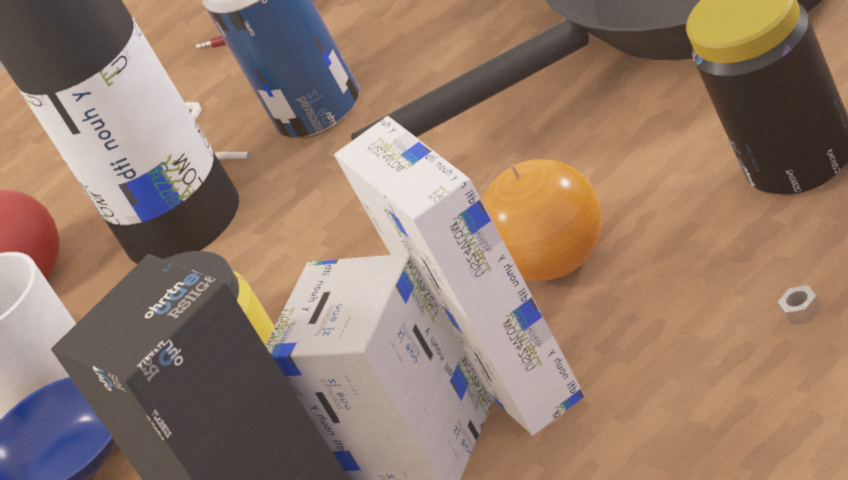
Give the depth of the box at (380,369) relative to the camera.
approximately 1.30 metres
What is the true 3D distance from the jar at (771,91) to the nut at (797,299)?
approximately 0.12 metres
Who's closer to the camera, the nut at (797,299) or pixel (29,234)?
the nut at (797,299)
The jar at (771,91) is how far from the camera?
approximately 1.38 metres
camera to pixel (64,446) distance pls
approximately 1.54 metres
